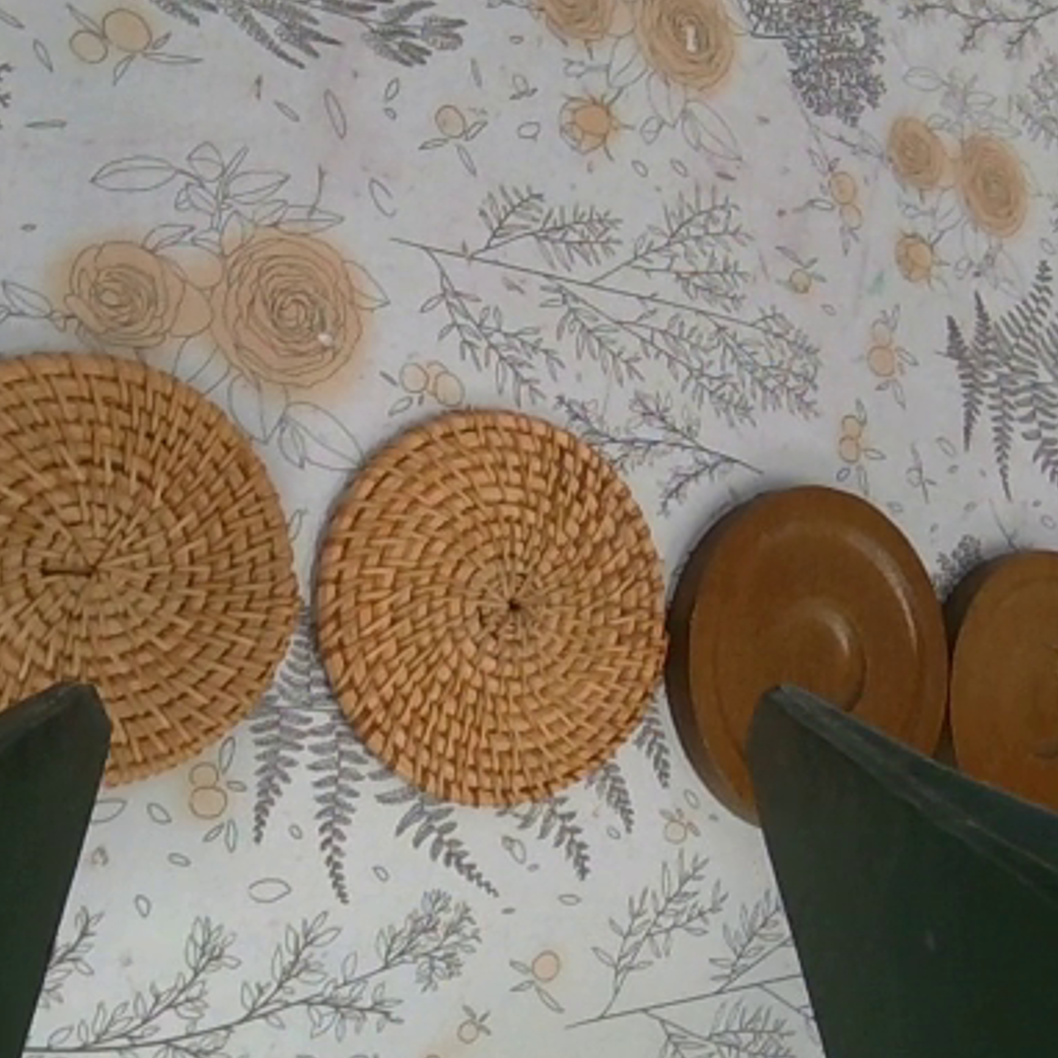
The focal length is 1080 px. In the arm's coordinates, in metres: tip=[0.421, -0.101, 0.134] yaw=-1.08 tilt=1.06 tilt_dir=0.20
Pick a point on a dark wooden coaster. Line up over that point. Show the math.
Dark wooden coaster: at (804, 588)
Going straight down, the gripper lands at: (202, 704)
Gap right in the picture: about 0.187 m
Gap up in the picture: about 0.035 m
Picture right, in the arm's axes = (cos(yaw), sin(yaw)) = (cos(-1.08), sin(-1.08)) = (0.471, -0.882)
Picture up, in the arm's axes = (-sin(yaw), cos(yaw)) = (0.882, 0.471)
Move = gap right * picture right + gap up * picture up = 0.187 * (0.471, -0.882) + 0.035 * (0.882, 0.471) = (0.119, -0.148) m
Target = tip + move = (0.421, -0.101) + (0.119, -0.148) = (0.540, -0.249) m
Distance to move = sqrt(0.119^2 + (-0.148)^2) = 0.190 m
Lined up before moving (within 0.02 m)? 0.190 >= 0.02, so no
